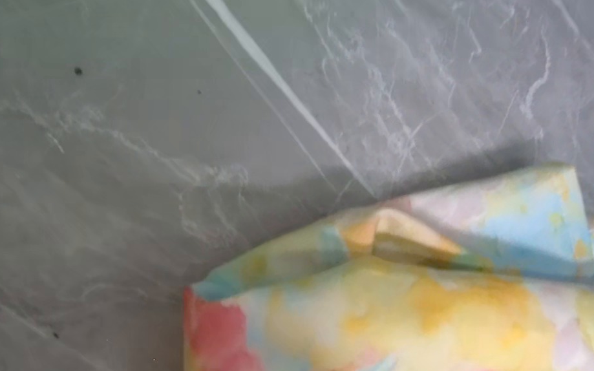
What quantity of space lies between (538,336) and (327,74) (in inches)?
4.60

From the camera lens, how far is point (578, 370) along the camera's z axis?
0.136 m

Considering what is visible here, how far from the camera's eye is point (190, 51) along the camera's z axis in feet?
0.542

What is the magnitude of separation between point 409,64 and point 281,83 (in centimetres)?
5.7

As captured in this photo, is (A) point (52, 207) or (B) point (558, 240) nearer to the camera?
(A) point (52, 207)

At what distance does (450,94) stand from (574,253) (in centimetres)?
8.1

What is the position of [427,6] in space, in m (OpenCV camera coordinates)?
(0.057, -0.070, 0.196)

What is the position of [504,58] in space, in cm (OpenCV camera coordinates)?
(9.5, -5.3, 20.3)

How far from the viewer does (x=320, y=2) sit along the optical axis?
183 millimetres

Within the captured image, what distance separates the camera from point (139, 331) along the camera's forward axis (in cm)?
14.2

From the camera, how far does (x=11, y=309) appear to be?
0.441ft

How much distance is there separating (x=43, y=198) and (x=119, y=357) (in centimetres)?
5.3

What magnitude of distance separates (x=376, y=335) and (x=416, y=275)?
0.023 m

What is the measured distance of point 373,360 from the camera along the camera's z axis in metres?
0.119

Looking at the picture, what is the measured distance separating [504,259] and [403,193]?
0.151 ft

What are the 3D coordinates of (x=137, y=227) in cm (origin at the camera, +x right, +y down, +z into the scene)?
(-5.3, 1.4, 14.8)

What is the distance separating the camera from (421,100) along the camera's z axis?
0.187 metres

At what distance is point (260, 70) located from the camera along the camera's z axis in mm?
171

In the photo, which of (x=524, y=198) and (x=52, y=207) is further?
(x=524, y=198)

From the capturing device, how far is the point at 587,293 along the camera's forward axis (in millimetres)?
143
